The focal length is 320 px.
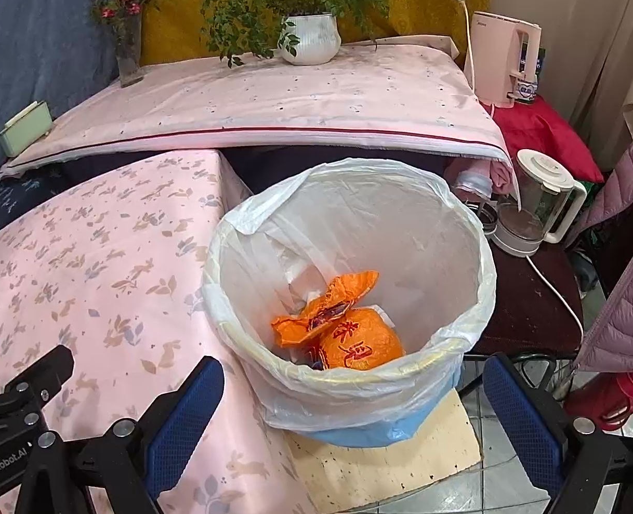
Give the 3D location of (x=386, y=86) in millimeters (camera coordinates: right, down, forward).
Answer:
(129, -338, 559)

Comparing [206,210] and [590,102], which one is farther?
[590,102]

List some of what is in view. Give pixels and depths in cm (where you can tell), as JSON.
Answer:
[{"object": "flower vase", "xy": [127, 45], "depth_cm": 87.0}, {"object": "white plastic bag", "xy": [353, 253], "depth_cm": 42.7}, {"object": "potted plant", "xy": [311, 38], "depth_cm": 65.4}, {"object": "red flask", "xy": [606, 399], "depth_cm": 55.9}, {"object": "pink rabbit-print table", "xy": [93, 274], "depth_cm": 29.9}, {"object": "glass kettle", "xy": [533, 212]}]

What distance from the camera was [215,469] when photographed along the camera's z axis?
0.164 m

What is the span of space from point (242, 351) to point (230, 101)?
0.498 m

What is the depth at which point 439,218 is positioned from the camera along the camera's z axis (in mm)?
319

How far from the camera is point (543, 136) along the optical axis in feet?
1.965

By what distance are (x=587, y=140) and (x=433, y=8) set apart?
26.38 inches

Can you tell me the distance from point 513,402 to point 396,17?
1035mm

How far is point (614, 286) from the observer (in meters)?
0.477

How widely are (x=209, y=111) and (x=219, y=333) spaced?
16.66 inches

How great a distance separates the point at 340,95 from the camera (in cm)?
51.1

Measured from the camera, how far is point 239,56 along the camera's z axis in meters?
0.771

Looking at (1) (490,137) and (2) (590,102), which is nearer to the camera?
(1) (490,137)

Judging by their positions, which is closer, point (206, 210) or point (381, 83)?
point (206, 210)

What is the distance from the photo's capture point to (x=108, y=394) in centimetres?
20.3

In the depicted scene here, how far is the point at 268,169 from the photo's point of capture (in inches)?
25.40

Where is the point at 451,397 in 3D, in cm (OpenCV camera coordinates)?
(19.1, 20.3, 40.4)
